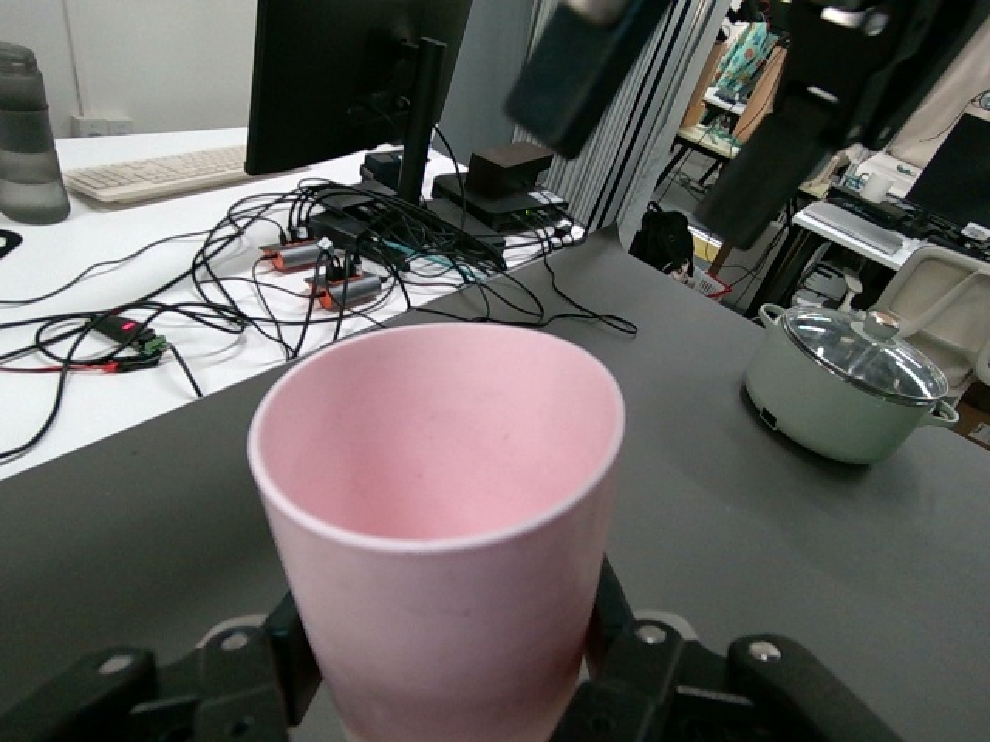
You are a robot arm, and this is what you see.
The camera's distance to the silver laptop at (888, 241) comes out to 203 cm.
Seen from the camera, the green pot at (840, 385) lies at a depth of 80 cm.
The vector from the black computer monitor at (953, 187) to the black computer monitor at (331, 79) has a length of 228 cm.
